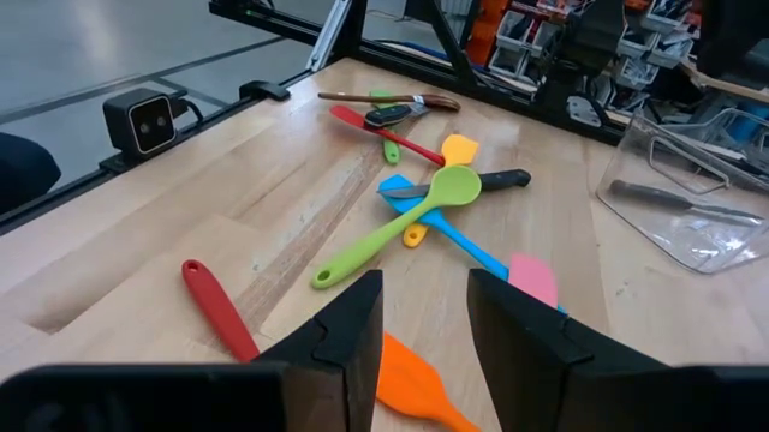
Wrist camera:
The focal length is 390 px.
Side of the green spoon seen at <454, 186> with respect to the end effector: left or right? right
The black-handled steel knife seen at <517, 178>, relative to the gripper: left side or right side? right
How far forward, along the gripper's axis, is the orange spatula seen at <410, 388> from the tips of the jaws? Report lengths in mm. 83
Need the vertical delta between the gripper's pointing axis and the orange spatula seen at <410, 388> in tool coordinates. Report lengths in mm. Count up as positive. -119
Along the approach axis only, how far from the fingertips to the green spoon seen at <454, 186>? Report lengths in mm. 259
gripper pushed 160mm where it points... still short of the black-handled steel knife seen at <517, 178>? Yes.
